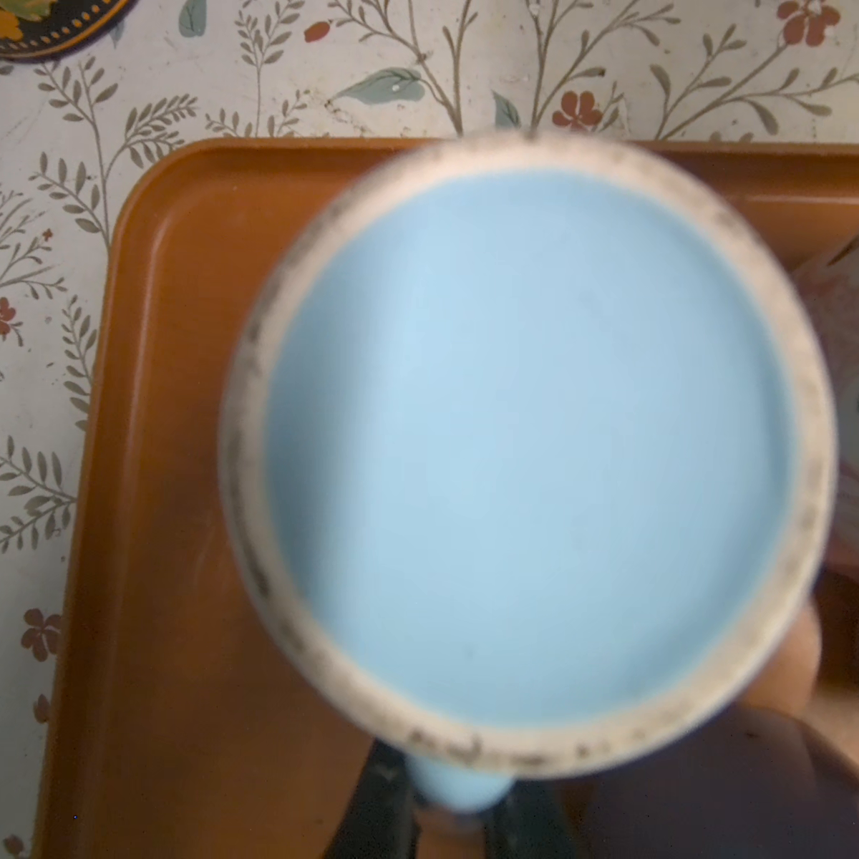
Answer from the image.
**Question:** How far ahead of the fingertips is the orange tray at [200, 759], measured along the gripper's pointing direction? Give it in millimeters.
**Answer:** Approx. 32 mm.

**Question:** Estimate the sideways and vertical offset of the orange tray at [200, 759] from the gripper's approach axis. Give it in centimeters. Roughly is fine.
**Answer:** 8 cm to the left / 7 cm down.

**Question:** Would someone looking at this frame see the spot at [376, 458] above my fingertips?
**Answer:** Yes.

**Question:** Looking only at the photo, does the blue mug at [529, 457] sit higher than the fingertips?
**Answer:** Yes.

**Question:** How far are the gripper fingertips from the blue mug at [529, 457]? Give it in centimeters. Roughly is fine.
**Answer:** Approx. 7 cm.

